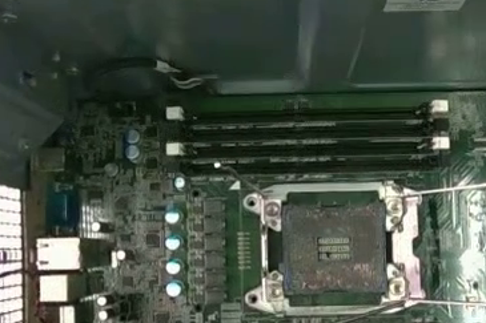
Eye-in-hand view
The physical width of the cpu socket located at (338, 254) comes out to 85 mm.
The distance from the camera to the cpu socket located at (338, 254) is 304 mm.
